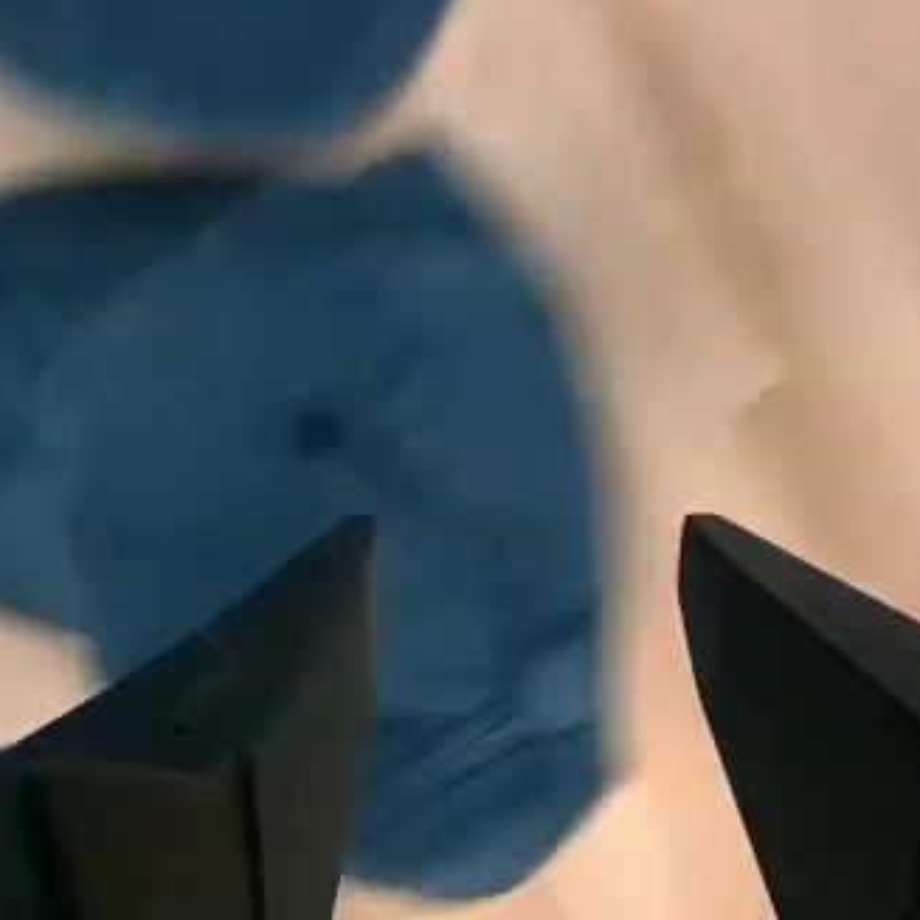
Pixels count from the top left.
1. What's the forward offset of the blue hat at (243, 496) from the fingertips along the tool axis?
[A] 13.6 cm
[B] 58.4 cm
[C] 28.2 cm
[A] 13.6 cm
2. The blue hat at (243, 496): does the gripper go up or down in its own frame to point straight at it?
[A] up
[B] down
[B] down
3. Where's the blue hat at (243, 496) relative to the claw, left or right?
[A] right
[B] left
[B] left
